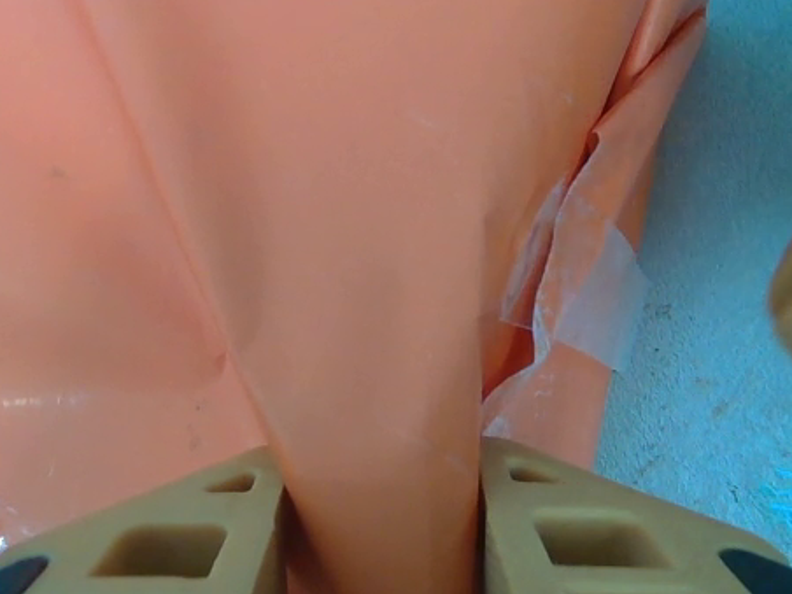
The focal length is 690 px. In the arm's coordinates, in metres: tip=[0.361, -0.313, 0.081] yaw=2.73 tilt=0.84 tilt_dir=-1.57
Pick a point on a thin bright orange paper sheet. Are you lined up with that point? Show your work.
Thin bright orange paper sheet: at (237, 134)
Where the gripper would land if lowered vertically: (379, 474)
Error right in the image ≈ -0.010 m
Error up in the image ≈ 0.044 m
Image right, in the arm's axes = (cos(yaw), sin(yaw)) = (cos(2.73), sin(2.73)) = (-0.916, 0.400)
Image up, in the arm's axes = (-sin(yaw), cos(yaw)) = (-0.400, -0.916)
Move = error right × image right + error up × image up = -0.010 × (-0.916, 0.400) + 0.044 × (-0.400, -0.916) = (-0.008, -0.044) m
New position = tip + move = (0.361, -0.313) + (-0.008, -0.044) = (0.353, -0.357) m
Distance to move = √((-0.008)² + (-0.044)²) = 0.045 m
Lined up (within 0.02 m)? 0.045 ≥ 0.02, so no
